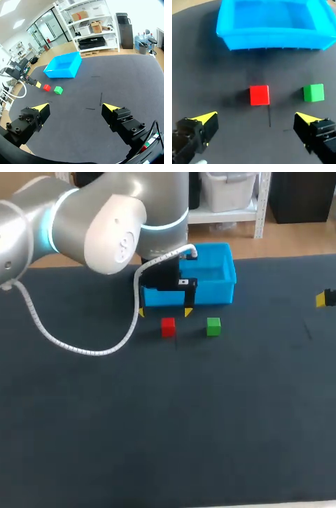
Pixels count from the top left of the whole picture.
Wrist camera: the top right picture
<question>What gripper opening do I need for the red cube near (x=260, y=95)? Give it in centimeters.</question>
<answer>3.1 centimeters.</answer>
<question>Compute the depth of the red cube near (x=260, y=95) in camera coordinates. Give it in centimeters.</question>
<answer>16.4 centimeters.</answer>
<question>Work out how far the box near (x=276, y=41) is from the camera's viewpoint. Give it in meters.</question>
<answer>0.176 meters.</answer>
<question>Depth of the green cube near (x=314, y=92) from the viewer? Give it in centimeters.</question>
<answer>16.2 centimeters.</answer>
